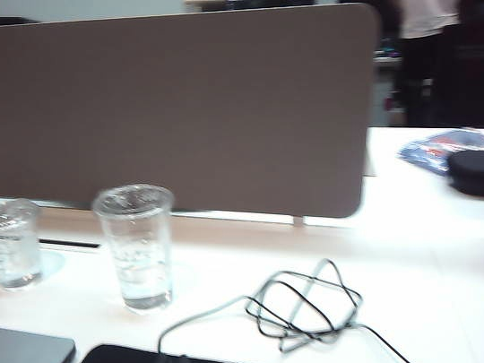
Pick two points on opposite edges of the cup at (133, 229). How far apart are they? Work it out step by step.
Real size ~ 16.0 cm
Edge pixels: (133, 185), (133, 310)
Apparent size = 310 - 185 = 125 px
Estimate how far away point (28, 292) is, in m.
0.58
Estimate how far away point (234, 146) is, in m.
0.68
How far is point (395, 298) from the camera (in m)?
0.52
